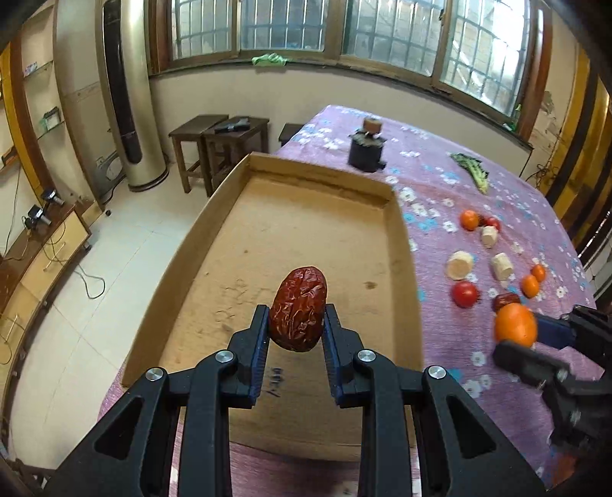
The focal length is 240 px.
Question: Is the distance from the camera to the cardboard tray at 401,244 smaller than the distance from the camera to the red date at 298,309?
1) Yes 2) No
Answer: 2

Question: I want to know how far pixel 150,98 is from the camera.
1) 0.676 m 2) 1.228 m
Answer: 2

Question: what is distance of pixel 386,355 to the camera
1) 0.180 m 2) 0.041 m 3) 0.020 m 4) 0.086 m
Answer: 1

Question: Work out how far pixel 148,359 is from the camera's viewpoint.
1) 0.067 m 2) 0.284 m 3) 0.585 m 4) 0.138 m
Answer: 4

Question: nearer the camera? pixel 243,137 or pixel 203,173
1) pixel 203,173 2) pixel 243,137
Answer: 2

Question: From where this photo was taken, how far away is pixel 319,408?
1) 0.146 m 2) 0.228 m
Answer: 1

